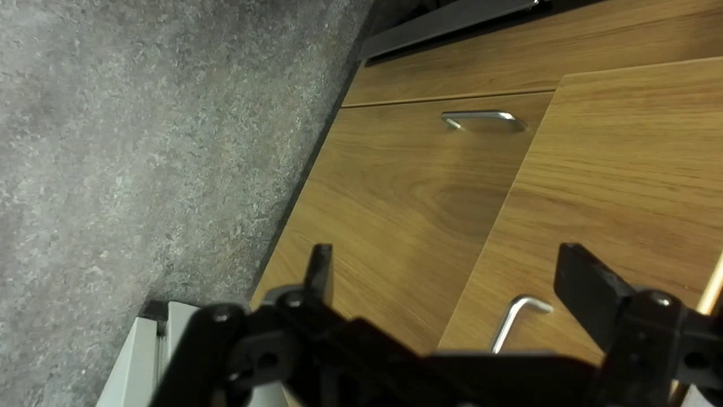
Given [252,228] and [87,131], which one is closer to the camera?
[87,131]

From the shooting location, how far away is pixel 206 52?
33.16 inches

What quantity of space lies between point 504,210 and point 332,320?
0.261m

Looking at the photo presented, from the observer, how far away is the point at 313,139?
0.974 meters

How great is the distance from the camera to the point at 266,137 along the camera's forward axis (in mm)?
929

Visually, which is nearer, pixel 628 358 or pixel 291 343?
pixel 628 358

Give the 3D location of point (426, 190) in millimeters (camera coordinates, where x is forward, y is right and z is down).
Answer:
(479, 74, -15)

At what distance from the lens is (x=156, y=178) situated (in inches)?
33.79

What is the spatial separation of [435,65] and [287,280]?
0.447 meters

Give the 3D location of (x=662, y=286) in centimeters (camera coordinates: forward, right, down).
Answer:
(21.7, 15.7, 4.3)

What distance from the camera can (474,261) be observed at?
0.371 metres

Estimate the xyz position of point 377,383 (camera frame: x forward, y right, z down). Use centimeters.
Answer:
(8.0, 0.3, 3.5)

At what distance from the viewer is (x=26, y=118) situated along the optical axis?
0.748 m

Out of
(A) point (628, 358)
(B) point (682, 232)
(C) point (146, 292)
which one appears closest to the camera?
(A) point (628, 358)

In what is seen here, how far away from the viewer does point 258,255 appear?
1000mm

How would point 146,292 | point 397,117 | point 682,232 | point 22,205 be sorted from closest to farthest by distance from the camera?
1. point 682,232
2. point 397,117
3. point 22,205
4. point 146,292

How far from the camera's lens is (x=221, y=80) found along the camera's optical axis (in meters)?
0.865

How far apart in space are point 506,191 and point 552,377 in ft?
0.982

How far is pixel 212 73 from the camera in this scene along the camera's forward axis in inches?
33.67

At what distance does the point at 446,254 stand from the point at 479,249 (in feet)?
0.145

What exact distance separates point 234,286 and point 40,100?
1.748ft

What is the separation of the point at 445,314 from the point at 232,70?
71.3 cm

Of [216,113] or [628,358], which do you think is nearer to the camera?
[628,358]
